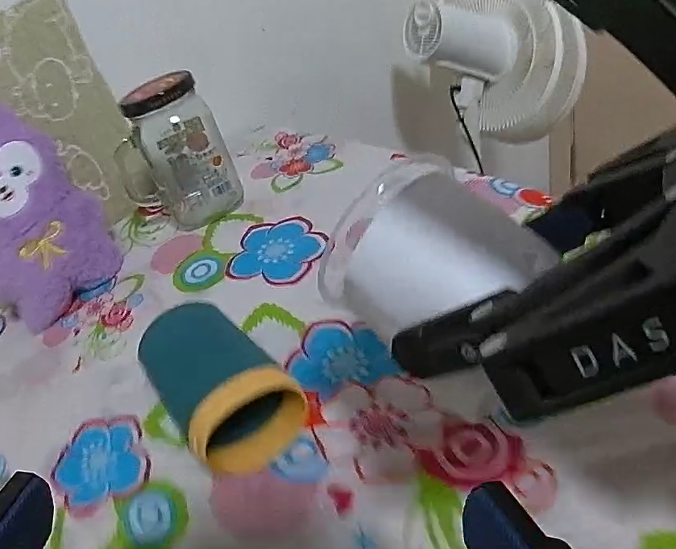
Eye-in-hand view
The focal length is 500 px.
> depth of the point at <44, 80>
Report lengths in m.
Roughly 0.425 m
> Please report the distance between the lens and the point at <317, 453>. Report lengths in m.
Roughly 0.258 m
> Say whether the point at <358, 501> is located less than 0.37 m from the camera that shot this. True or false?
True
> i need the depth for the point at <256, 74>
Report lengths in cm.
Roughly 62.0 cm
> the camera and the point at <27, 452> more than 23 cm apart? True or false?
True
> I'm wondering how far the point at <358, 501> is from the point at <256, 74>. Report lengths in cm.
Roughly 55.7 cm
